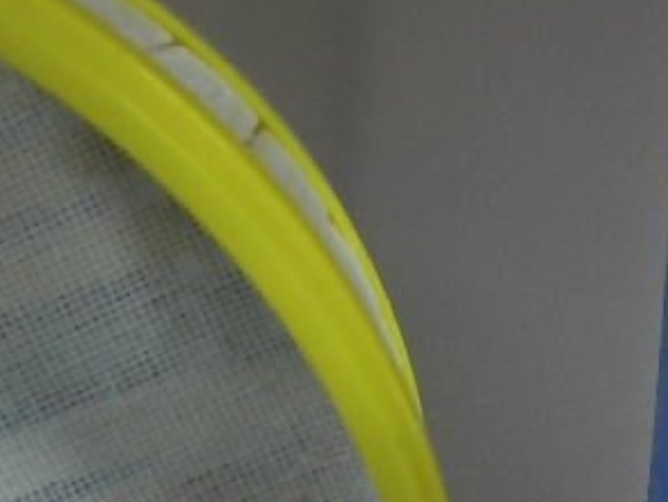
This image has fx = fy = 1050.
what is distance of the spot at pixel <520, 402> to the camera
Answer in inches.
10.4 in from the camera.
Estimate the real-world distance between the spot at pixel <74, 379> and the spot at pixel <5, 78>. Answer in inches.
They're about 2.1 in apart.
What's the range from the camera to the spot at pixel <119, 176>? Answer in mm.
Maybe 178 mm.
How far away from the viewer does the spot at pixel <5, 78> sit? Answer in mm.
Estimated at 177 mm.
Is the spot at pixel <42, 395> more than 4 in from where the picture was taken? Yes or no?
Yes.
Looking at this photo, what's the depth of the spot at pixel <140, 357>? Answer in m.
Around 0.184 m.
